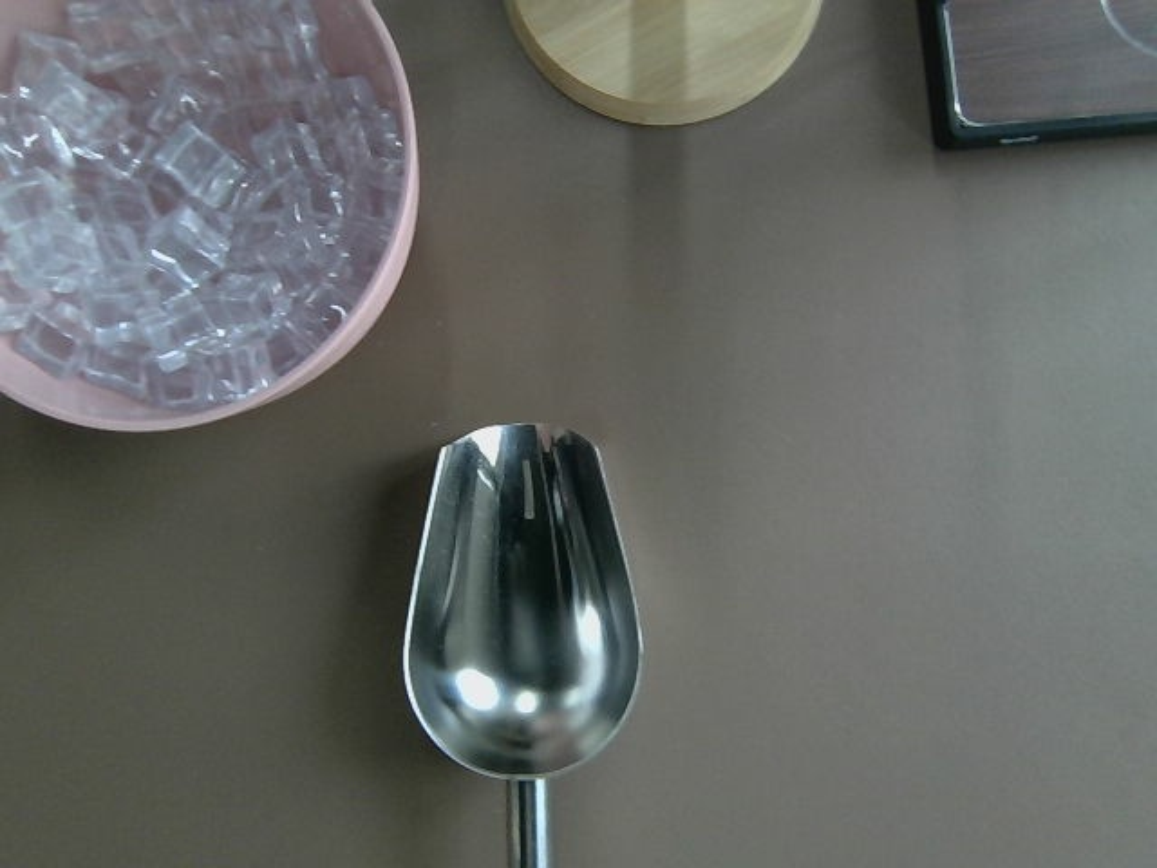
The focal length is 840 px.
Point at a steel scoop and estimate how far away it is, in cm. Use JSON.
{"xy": [525, 646], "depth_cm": 34.6}
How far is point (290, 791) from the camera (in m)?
0.403
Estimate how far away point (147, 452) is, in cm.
42.2
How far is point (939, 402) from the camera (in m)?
0.383
